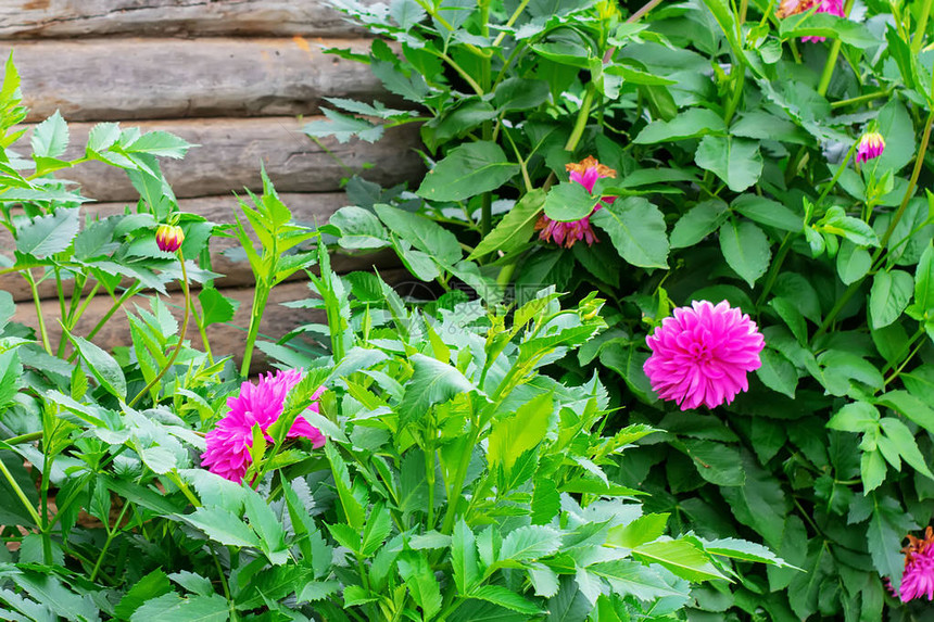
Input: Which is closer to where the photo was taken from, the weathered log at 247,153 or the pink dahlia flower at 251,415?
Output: the pink dahlia flower
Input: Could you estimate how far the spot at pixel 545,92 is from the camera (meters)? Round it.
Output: 1.8 meters
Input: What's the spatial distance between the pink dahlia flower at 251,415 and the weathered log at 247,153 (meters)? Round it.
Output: 0.8 meters
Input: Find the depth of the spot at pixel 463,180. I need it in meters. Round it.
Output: 1.8 meters
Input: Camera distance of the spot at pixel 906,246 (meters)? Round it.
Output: 1.7 meters
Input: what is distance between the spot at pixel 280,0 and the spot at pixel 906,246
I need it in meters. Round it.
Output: 1.0 meters
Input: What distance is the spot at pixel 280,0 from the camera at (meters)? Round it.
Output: 1.9 meters
